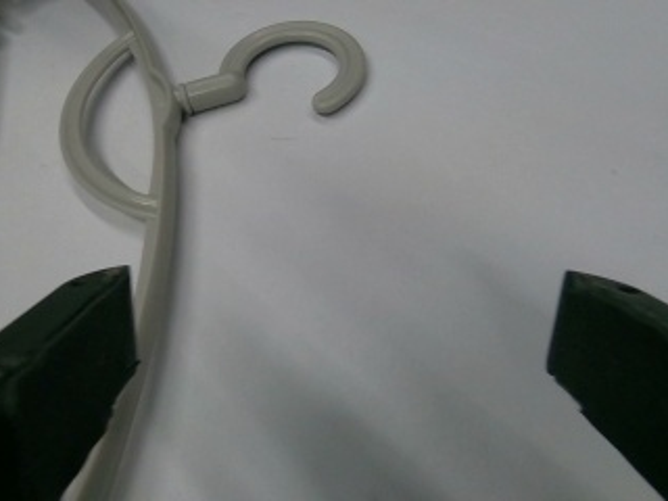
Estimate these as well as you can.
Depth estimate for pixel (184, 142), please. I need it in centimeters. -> around 18.9 centimeters
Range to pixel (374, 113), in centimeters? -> around 18.9 centimeters
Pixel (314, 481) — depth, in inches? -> around 4.8 inches
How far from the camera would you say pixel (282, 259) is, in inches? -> around 6.2 inches
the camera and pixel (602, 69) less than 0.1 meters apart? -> nope
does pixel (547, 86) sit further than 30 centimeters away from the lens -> nope
